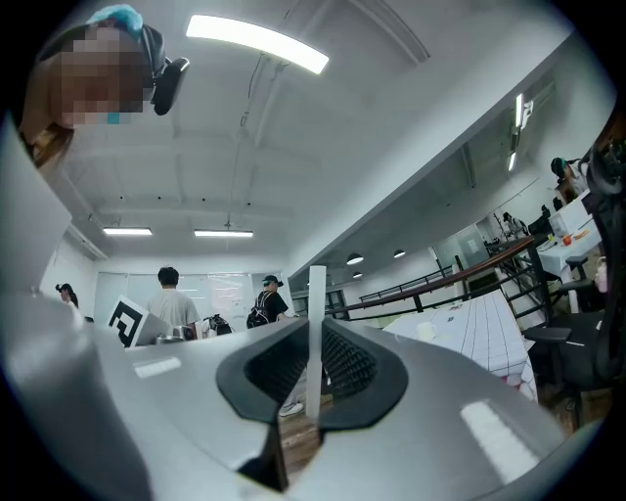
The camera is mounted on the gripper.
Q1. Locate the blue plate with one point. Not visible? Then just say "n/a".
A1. n/a

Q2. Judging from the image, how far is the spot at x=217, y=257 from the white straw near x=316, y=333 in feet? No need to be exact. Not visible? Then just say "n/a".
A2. 14

